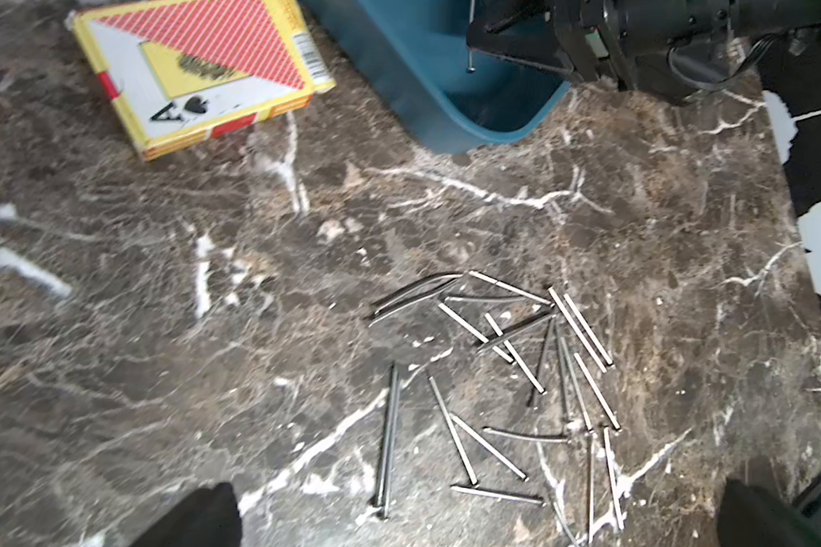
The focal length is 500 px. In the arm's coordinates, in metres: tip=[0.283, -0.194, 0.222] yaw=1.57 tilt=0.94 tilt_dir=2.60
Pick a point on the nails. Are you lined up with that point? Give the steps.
Nails: at (527, 371)
Where the gripper would land if it went straight down: (250, 437)
Offset right in the picture ≈ 0.178 m
Offset up in the picture ≈ 0.033 m
Picture right, in the arm's axes = (cos(yaw), sin(yaw)) = (cos(1.57), sin(1.57)) = (0.001, 1.000)
Picture up, in the arm's axes = (-sin(yaw), cos(yaw)) = (-1.000, 0.001)
Move = offset right × picture right + offset up × picture up = 0.178 × (0.001, 1.000) + 0.033 × (-1.000, 0.001) = (-0.033, 0.178) m
New position = tip + move = (0.283, -0.194) + (-0.033, 0.178) = (0.250, -0.016) m
Distance to move = √((-0.033)² + 0.178²) = 0.181 m
Lined up (within 0.02 m)? 0.181 ≥ 0.02, so no
